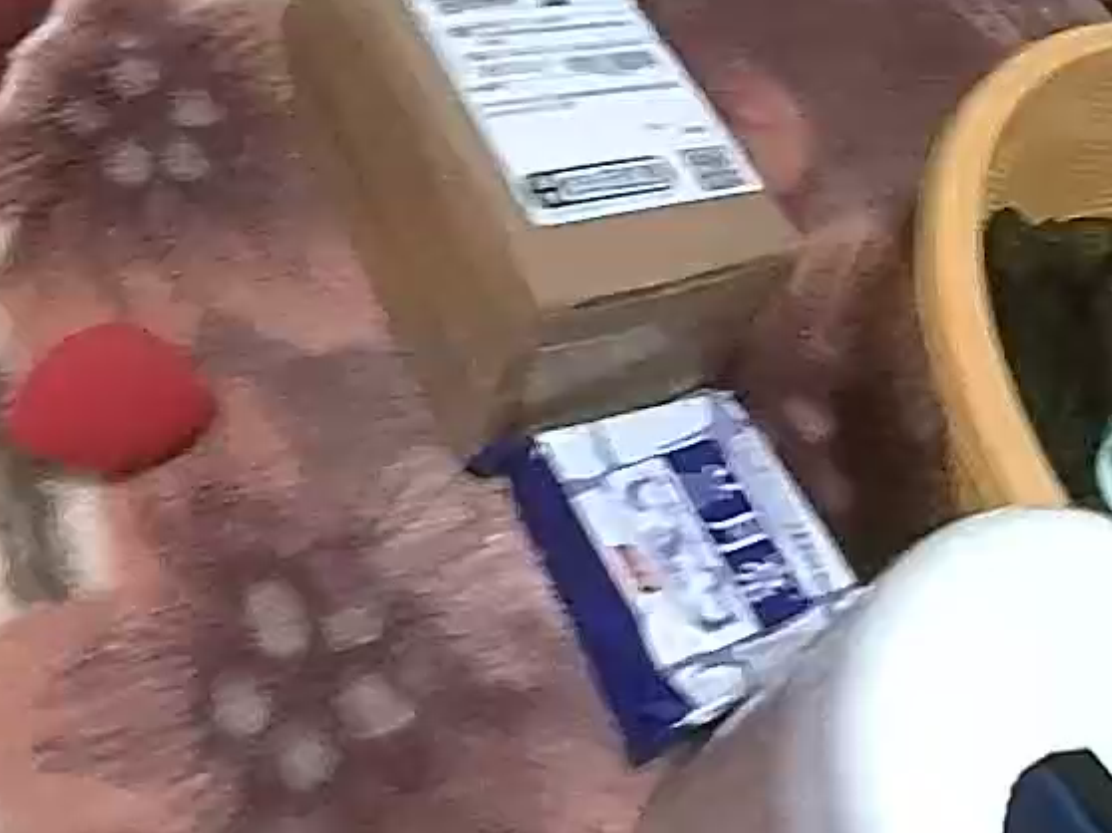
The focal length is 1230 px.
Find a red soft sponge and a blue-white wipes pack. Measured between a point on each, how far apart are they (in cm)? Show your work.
Red soft sponge: pixel (110, 397), depth: about 30.3 cm
Blue-white wipes pack: pixel (680, 549), depth: about 33.1 cm
Difference across the image: about 15.3 cm
Depth difference = 33.1 - 30.3 = 2.8 cm
Straight-line distance = sqrt(difference across the image^2 + depth difference^2) = sqrt(15.3^2 + 2.8^2) = 15.6 cm
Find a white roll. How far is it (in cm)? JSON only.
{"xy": [949, 712], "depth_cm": 18.8}
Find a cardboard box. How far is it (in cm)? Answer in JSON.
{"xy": [541, 118], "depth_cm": 33.1}
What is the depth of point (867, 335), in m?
0.408
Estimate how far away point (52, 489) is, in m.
0.317
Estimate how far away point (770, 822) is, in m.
0.214
